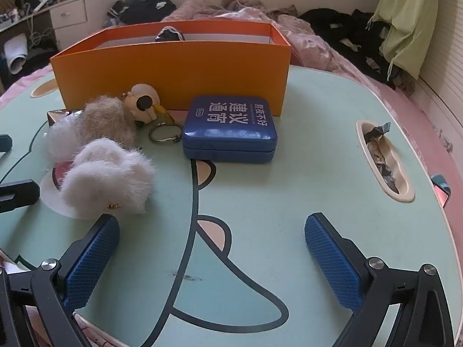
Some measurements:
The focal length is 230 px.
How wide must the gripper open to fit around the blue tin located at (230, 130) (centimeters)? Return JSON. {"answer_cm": 6}
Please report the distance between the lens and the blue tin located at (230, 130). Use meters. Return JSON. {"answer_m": 0.15}
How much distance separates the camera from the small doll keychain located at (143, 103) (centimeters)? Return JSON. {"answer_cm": 17}
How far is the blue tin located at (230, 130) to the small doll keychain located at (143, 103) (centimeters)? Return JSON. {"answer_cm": 7}
